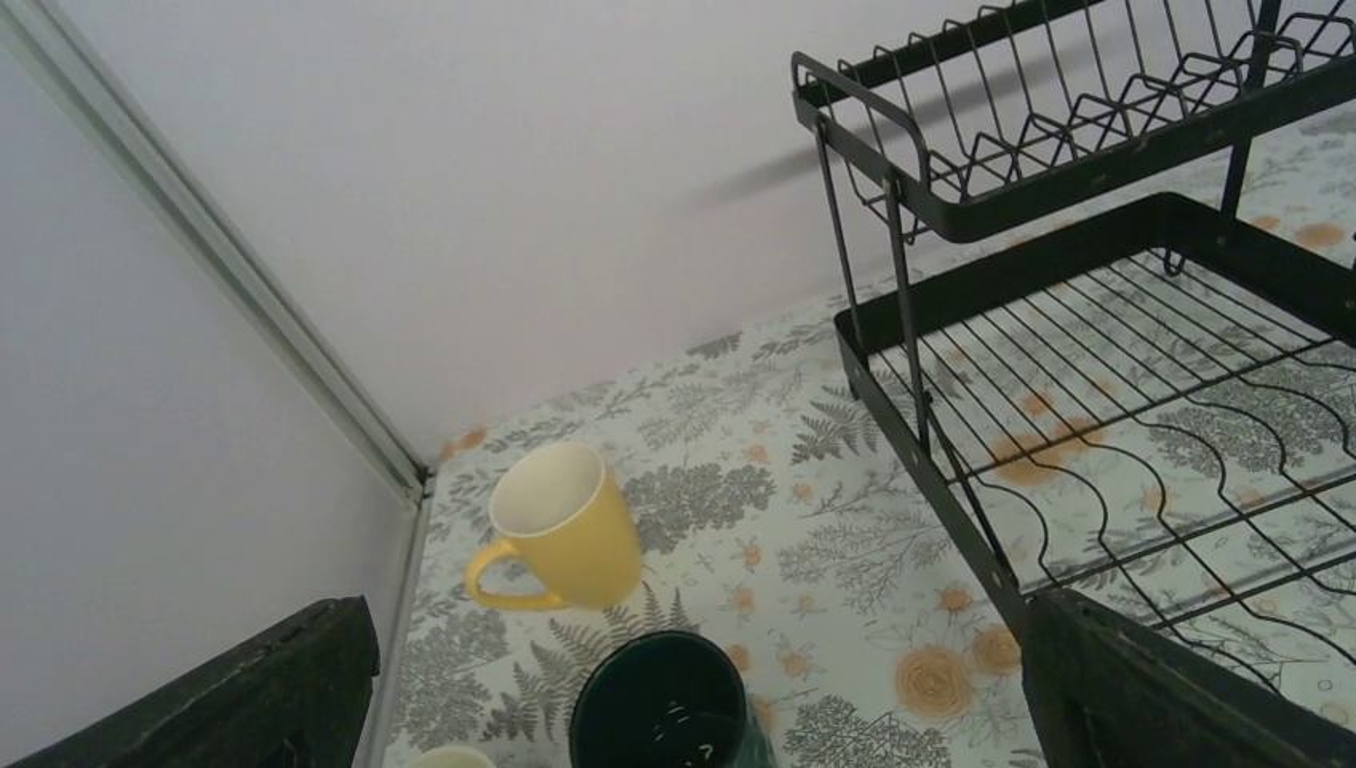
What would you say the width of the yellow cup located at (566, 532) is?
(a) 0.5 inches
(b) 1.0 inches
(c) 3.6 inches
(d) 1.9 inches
c

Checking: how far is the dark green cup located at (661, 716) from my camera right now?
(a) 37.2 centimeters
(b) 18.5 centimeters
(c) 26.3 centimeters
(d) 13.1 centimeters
a

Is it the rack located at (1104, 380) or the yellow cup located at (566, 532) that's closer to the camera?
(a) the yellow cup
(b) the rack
a

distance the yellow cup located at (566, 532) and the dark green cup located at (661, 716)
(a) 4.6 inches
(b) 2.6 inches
a

